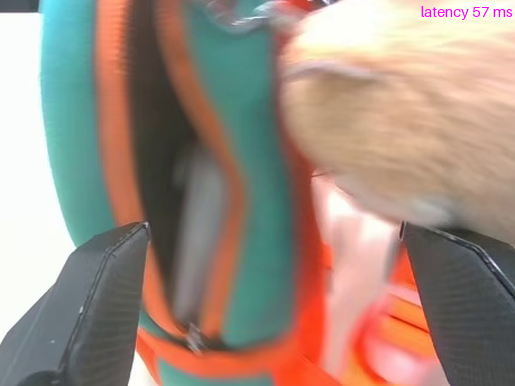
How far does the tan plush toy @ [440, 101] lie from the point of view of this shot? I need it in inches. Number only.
3.3
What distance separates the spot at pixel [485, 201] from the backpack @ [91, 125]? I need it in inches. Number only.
3.6
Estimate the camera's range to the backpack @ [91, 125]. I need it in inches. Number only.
4.4
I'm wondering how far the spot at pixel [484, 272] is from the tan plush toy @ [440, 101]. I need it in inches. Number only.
1.2
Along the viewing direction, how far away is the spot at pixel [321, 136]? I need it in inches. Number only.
3.7
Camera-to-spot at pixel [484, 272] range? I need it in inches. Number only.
2.9
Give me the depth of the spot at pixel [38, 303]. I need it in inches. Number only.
2.6
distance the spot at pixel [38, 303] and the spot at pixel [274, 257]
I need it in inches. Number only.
2.9
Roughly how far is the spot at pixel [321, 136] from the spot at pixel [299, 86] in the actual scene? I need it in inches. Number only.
0.4
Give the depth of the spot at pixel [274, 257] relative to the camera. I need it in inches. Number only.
5.0
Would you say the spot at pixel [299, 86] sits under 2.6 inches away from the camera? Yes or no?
No
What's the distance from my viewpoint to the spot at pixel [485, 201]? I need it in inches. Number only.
3.3
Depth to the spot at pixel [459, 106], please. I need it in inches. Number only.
3.2
